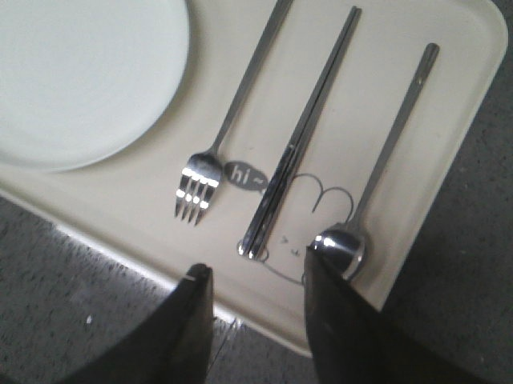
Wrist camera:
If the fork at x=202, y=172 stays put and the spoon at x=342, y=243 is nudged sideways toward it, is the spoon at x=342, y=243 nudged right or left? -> left
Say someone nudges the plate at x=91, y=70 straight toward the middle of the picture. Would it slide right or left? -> right
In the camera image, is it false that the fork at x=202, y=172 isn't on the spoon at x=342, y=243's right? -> no
